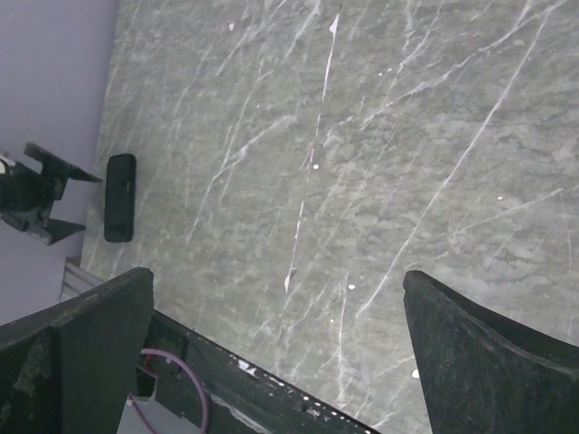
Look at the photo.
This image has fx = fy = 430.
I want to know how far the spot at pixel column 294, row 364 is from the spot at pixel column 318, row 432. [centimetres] I'd say 7.7 centimetres.
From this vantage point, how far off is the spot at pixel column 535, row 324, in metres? 0.350 metres, roughly.
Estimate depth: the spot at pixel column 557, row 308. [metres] Looks like 0.341 metres.
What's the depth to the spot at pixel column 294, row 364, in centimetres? Close to 49.8 centimetres.
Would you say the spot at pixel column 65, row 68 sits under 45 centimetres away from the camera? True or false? False.
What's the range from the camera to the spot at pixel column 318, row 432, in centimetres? It's 47.0 centimetres away.
